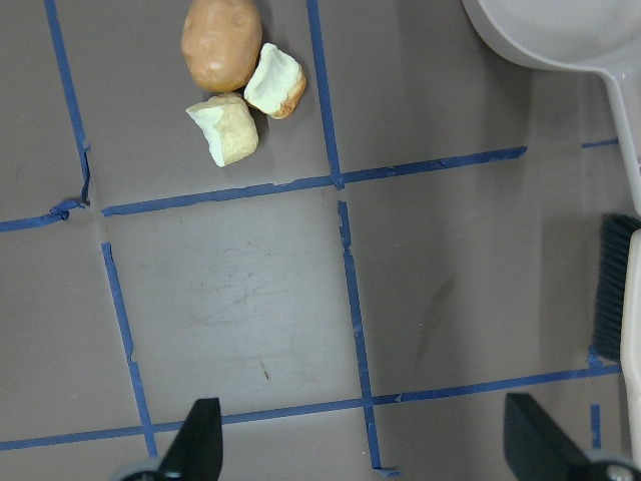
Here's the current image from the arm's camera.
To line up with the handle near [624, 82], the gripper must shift right.
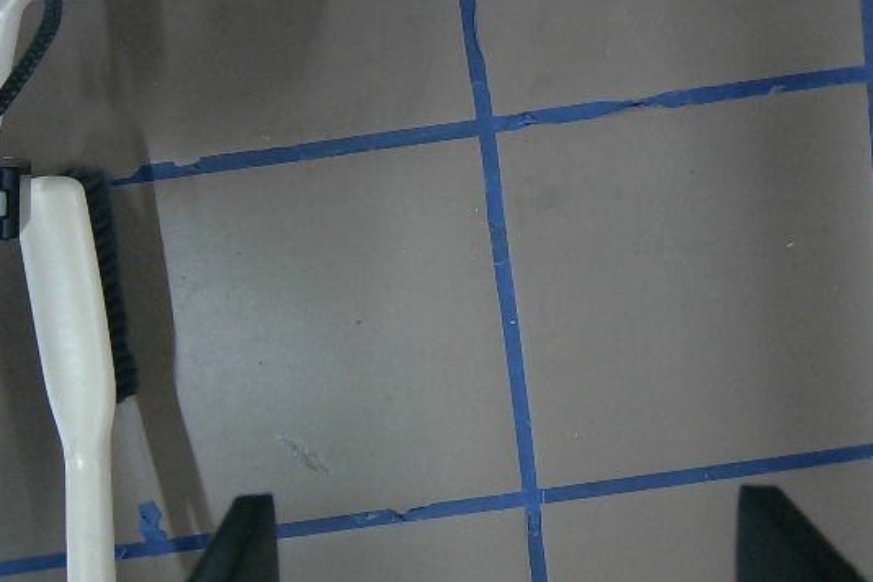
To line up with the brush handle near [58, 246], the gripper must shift left.
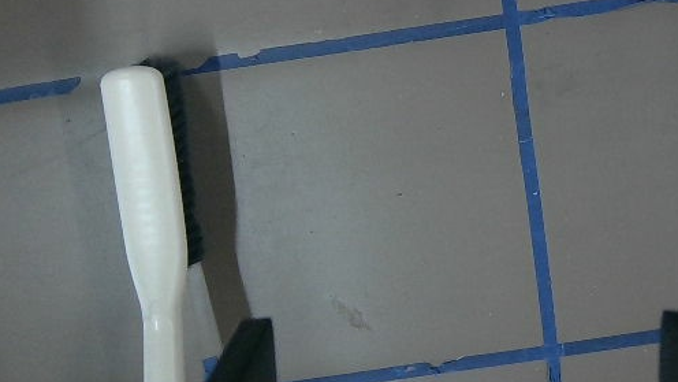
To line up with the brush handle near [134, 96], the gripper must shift left.
